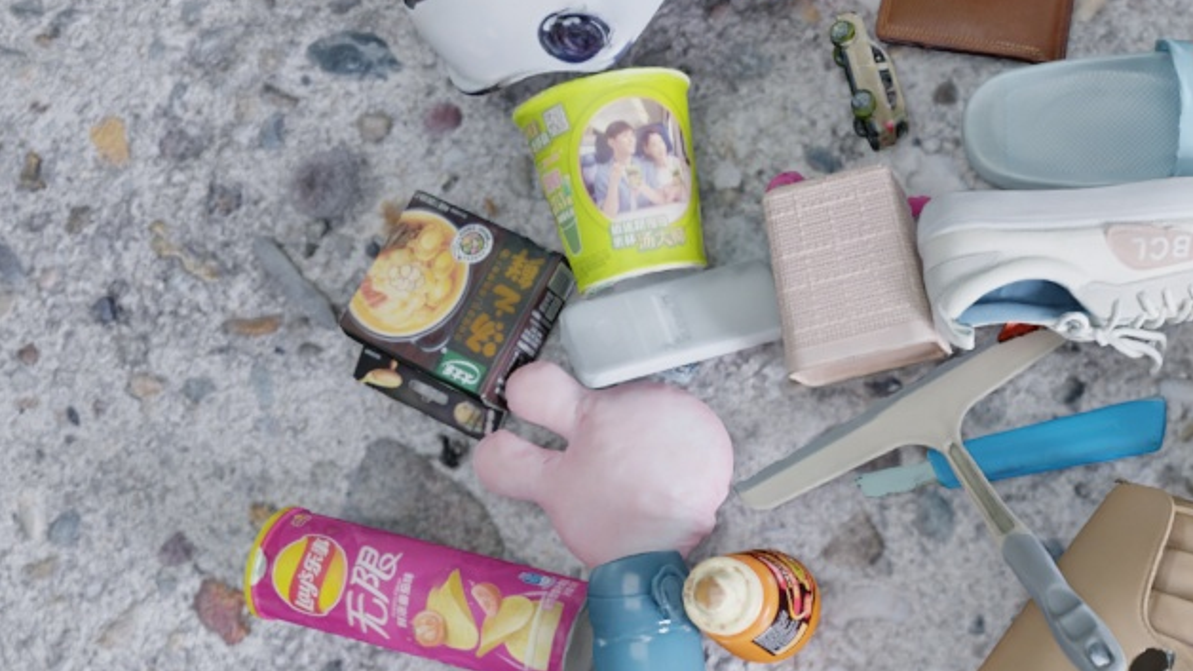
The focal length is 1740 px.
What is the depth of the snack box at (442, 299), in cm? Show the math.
Opposite edges: (495, 222), (405, 404)
Real span ≈ 12.9 cm
Span in the image = √((495 − 405)² + (404 − 222)²) = 203 px
Depth = focal length × real span ÷ span in the image = 1740 × 12.9 ÷ 203 = 110.6 cm
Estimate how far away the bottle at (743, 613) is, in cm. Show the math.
Opposite edges: (683, 606), (821, 606)
Real span ≈ 7.8 cm
Span in the image = 821 − 683 = 138 px
Depth = focal length × real span ÷ span in the image = 1740 × 7.8 ÷ 138 = 98.3 cm
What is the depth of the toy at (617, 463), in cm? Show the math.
Opposite edges: (470, 463), (734, 463)
Real span ≈ 16.0 cm
Span in the image = 734 − 470 = 264 px
Depth = focal length × real span ÷ span in the image = 1740 × 16.0 ÷ 264 = 105.5 cm
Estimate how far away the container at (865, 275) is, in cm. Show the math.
Opposite edges: (829, 175), (871, 375)
Real span ≈ 12.1 cm
Span in the image = √((871 − 829)² + (375 − 175)²) = 204 px
Depth = focal length × real span ÷ span in the image = 1740 × 12.1 ÷ 204 = 103.2 cm
